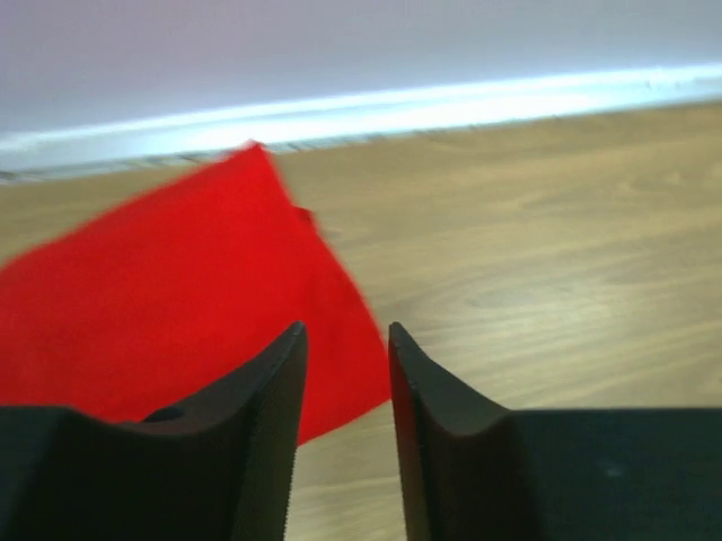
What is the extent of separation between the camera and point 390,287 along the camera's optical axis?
33.9cm

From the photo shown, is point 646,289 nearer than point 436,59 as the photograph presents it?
No

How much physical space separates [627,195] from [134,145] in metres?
0.402

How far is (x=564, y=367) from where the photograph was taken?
1.123 ft

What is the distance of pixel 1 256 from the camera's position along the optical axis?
1.045ft

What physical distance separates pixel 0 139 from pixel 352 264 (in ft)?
0.941

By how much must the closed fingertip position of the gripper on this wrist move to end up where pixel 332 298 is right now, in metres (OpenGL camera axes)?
(-0.017, 0.002, -0.180)

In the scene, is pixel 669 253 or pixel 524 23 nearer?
pixel 524 23

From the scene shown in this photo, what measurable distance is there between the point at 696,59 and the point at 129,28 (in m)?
0.447

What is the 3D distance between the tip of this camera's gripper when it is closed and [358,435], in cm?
19.9

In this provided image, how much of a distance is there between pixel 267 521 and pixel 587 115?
1.317 feet

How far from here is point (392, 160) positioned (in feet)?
1.160

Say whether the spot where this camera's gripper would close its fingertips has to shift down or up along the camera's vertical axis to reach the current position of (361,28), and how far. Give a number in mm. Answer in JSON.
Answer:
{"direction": "up", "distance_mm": 178}

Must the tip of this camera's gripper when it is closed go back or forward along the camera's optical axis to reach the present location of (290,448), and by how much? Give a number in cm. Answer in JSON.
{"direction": "back", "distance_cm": 3.8}

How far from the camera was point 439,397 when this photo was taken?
84mm

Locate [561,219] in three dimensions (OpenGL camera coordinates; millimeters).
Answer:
(161, 46, -359)

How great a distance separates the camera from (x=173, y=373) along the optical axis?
312 mm

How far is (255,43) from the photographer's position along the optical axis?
11.05 inches

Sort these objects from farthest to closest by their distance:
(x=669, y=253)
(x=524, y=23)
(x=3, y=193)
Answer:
(x=669, y=253), (x=3, y=193), (x=524, y=23)

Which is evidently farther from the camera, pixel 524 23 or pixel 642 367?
pixel 642 367

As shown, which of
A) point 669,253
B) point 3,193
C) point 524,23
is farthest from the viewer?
point 669,253

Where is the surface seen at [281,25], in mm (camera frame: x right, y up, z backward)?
(-51, 154, -268)

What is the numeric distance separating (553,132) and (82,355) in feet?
1.323

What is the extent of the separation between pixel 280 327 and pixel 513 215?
204 mm

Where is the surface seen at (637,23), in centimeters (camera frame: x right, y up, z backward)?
(20.1, 18.5, -32.0)

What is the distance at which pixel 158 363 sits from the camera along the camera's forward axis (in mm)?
312

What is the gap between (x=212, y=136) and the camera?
345mm
